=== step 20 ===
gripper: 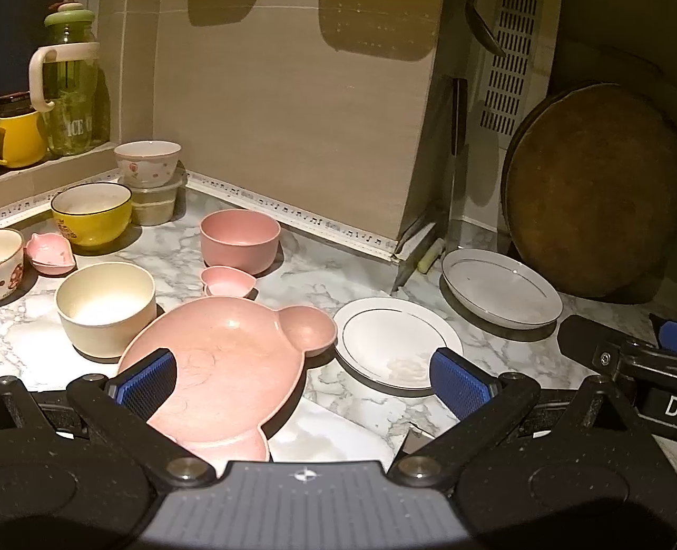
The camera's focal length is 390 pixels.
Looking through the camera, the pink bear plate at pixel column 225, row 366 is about 38.0 centimetres away.
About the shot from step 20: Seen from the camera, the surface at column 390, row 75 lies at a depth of 43.0 centimetres.
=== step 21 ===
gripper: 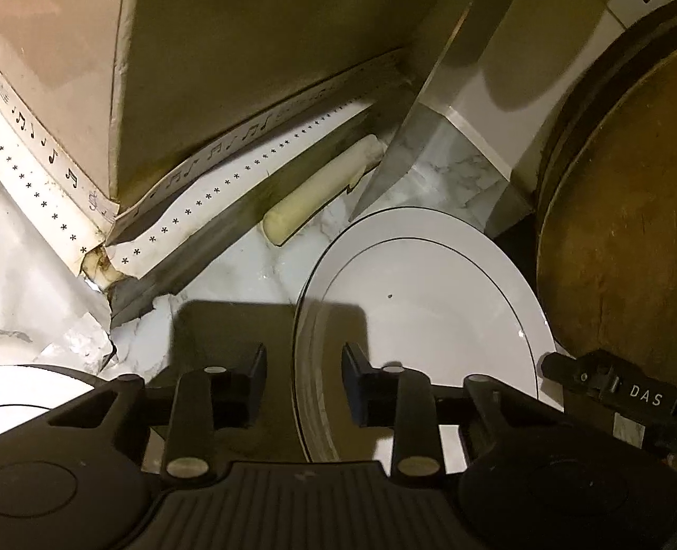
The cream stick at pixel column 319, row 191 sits 23.4 centimetres from the camera.
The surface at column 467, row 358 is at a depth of 25.1 centimetres.
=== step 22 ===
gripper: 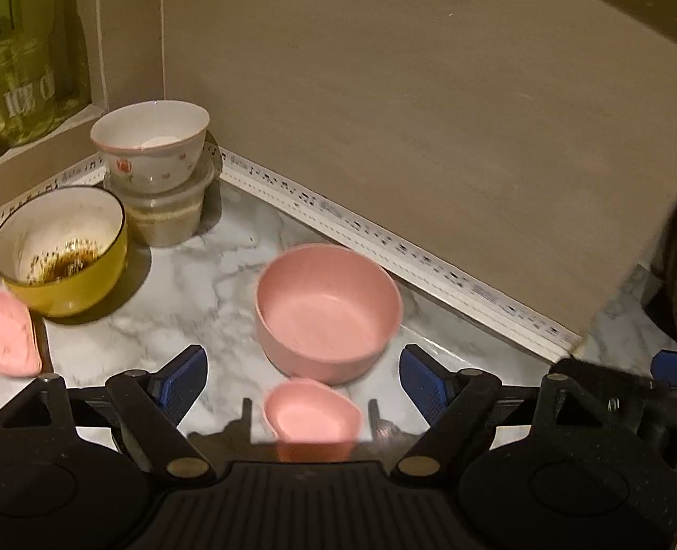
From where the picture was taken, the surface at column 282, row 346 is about 26.2 centimetres away.
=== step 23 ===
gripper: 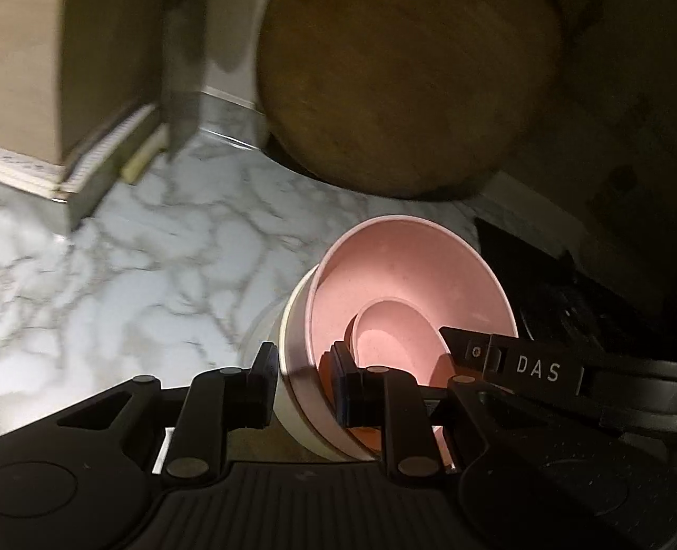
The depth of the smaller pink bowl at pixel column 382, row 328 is 19.8 centimetres.
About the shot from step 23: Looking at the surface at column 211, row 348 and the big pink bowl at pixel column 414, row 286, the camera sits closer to the big pink bowl at pixel column 414, row 286.
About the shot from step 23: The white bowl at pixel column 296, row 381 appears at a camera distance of 14.6 centimetres.
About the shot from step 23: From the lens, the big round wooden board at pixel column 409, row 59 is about 37.6 centimetres away.
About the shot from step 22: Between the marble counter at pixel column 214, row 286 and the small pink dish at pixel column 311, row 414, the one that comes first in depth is the small pink dish.
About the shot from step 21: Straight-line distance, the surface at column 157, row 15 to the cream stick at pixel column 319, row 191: 17.5 centimetres.
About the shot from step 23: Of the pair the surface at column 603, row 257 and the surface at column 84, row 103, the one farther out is the surface at column 603, row 257.
